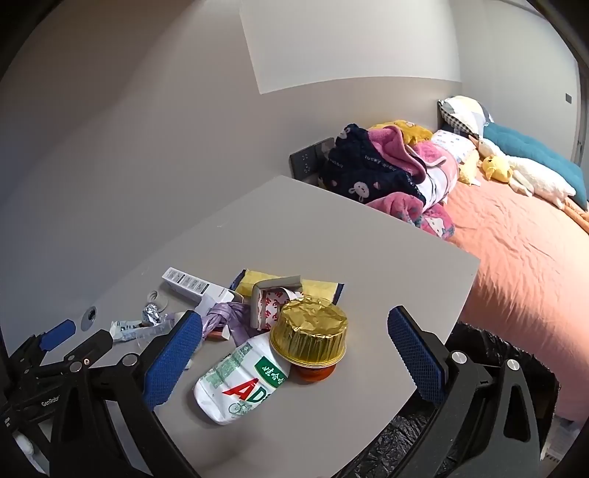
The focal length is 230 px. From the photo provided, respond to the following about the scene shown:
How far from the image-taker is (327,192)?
1.520 ft

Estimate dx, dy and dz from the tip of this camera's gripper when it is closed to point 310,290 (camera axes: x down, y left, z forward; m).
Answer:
(0.018, -0.018, 0.148)

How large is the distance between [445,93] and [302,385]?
200.6 centimetres

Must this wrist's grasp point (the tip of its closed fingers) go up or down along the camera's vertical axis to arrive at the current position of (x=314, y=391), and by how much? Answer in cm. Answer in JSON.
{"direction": "down", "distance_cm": 11.4}

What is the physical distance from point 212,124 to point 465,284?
0.525 m

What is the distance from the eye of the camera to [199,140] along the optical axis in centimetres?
39.0

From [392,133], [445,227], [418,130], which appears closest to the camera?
[392,133]

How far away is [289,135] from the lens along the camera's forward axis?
53.0 centimetres

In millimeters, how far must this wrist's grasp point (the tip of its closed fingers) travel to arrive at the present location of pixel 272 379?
112

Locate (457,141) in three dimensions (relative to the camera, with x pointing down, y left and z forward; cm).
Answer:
(-65.4, -100.8, 101.6)

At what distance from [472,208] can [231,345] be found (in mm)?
1004

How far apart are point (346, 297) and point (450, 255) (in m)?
0.177

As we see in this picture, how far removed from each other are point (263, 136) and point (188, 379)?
50.1cm

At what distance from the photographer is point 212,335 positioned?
0.252 meters

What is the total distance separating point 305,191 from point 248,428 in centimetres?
44.3

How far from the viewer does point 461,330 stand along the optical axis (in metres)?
0.283

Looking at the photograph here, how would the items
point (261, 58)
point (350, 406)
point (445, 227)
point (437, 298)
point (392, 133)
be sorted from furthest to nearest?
point (445, 227), point (392, 133), point (261, 58), point (437, 298), point (350, 406)

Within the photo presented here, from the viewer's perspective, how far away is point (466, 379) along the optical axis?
48 millimetres

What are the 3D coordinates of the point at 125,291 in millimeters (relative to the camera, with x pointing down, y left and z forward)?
(90, 342, 357)

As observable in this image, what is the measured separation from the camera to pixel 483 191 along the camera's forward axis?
79.7 centimetres

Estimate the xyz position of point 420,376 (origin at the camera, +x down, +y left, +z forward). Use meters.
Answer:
(0.051, -0.050, 0.069)

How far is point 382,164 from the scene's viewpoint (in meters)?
0.491

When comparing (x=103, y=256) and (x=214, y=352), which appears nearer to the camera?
(x=214, y=352)

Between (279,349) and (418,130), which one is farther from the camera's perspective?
(418,130)

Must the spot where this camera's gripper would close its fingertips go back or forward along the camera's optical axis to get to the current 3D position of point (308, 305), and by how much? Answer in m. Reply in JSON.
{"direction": "forward", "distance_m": 0.099}

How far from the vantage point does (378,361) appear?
210mm

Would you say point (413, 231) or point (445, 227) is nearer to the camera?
point (413, 231)
